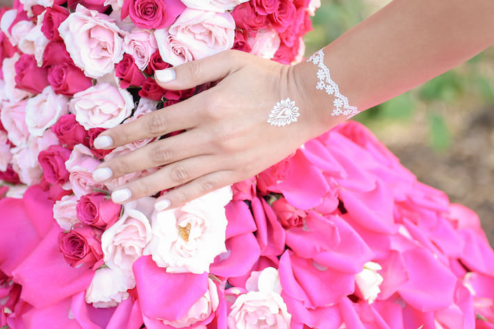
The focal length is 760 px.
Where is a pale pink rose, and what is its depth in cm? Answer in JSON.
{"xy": [191, 233], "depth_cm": 55.3}
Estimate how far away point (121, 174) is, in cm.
56.2
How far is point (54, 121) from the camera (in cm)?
57.9
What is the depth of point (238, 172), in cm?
56.6
